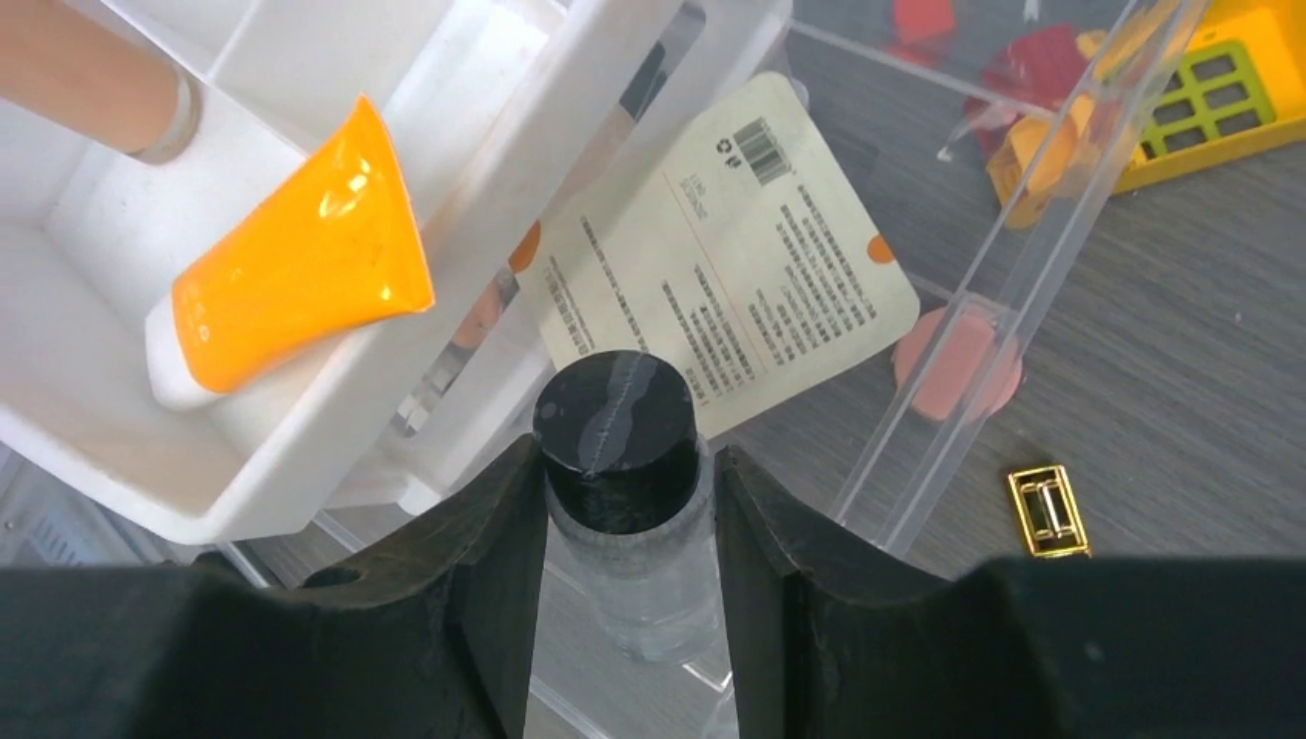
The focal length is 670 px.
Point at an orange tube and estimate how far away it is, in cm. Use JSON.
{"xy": [314, 270], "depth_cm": 14.7}
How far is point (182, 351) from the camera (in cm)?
17.7
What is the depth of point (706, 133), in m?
0.223
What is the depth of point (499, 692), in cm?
8.7
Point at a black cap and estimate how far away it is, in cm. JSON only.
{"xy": [613, 408], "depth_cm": 12.1}
